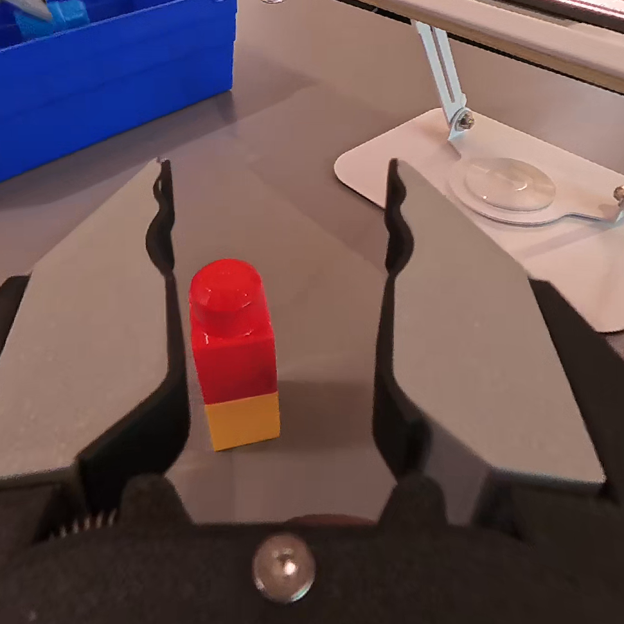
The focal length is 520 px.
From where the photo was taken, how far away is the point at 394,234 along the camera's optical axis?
0.352 ft

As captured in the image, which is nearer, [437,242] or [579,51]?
[437,242]

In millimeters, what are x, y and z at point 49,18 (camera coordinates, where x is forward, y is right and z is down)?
(386, -223, -246)

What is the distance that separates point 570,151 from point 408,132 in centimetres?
13.2

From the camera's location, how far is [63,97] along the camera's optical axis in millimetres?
361

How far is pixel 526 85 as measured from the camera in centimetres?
50.3

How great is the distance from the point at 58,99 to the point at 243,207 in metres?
0.17

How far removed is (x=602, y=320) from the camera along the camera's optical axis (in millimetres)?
307

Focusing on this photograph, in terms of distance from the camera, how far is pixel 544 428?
73 mm

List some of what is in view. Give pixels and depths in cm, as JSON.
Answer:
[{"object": "grey table", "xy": [265, 62], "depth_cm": 52.8}, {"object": "white stand", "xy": [533, 195], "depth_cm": 36.7}]

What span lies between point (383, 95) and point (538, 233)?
0.22 metres

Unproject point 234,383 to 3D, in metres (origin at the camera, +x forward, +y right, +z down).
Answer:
(0.215, -0.032, 0.026)

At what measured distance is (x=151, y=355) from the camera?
78mm

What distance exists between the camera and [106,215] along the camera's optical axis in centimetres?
10.3

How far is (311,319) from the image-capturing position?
0.30 m

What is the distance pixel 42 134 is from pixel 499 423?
1.344 ft
